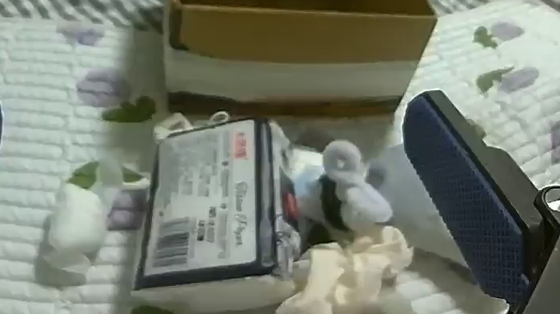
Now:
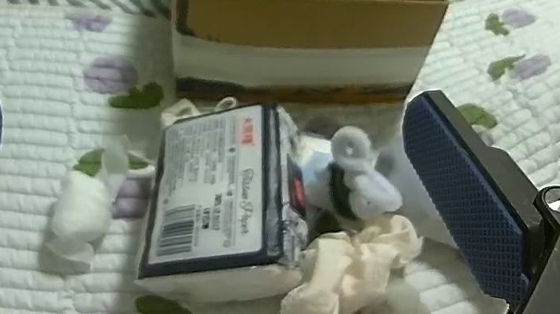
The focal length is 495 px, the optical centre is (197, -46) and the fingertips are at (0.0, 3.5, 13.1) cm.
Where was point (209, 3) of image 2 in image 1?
[201, 19]
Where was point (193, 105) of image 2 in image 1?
[186, 119]
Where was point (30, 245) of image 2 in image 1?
[26, 257]
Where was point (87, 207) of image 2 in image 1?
[83, 219]
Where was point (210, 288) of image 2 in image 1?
[205, 299]
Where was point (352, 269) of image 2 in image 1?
[345, 279]
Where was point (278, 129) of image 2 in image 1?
[270, 142]
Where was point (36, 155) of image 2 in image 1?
[31, 167]
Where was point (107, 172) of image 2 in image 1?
[102, 185]
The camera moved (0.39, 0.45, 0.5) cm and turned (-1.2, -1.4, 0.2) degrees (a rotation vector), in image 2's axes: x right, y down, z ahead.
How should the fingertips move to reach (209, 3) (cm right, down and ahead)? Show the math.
Match in image 1: (201, 19)
Lens distortion: small
With the camera's turn undone = (201, 19) rotated by (1.2, 1.4, -0.2) degrees = (213, 8)
Disparity in y = 8 - 3 = 5 px, too small to triangulate
Estimated depth: about 34.6 cm
Right of the camera = (x - centre x) * depth / focal length = (209 - 197) * 34.6 / 495 = 0.8 cm
Down from the camera = (y - centre y) * depth / focal length = (3 - (-46)) * 34.6 / 495 = 3.4 cm
Offset = (right, down, depth) - fingertips = (0.8, 3.4, 34.6) - (0.0, 3.5, 13.1) = (0.8, -0.1, 21.5) cm
Would the fingertips close on that exact spot? no
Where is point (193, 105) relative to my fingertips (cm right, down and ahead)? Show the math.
Match in image 1: (186, 119)
Lens distortion: small
With the camera's turn undone = (186, 119) rotated by (1.2, 1.4, -0.2) degrees = (199, 108)
Disparity in x = 199 - 193 = 6 px, too small to triangulate
Estimated depth: about 35.8 cm
Right of the camera: about -0.3 cm
Down from the camera: about 11.3 cm
Offset = (right, down, depth) - fingertips = (-0.3, 11.3, 35.8) - (0.0, 3.5, 13.1) = (-0.3, 7.8, 22.7) cm
Would the fingertips close on that exact spot? no
